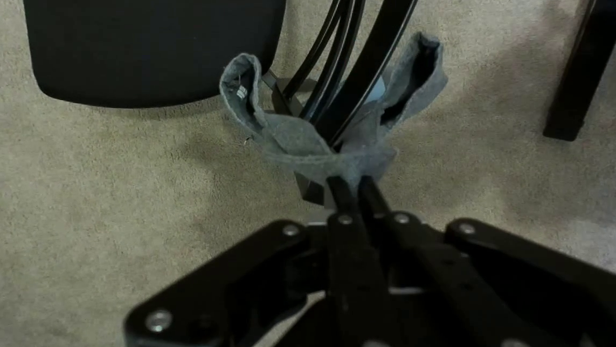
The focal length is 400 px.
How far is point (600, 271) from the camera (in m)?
0.10
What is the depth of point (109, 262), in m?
1.31
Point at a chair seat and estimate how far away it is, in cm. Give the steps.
Pixel: (137, 34)
Endpoints: (29, 40), (277, 40)
Apparent size = 277 - 29 = 248 px
True size ≈ 41.0 cm
Depth = focal length * true size / apparent size = 400 * 41.0 / 248 = 66.1 cm
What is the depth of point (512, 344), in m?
0.07
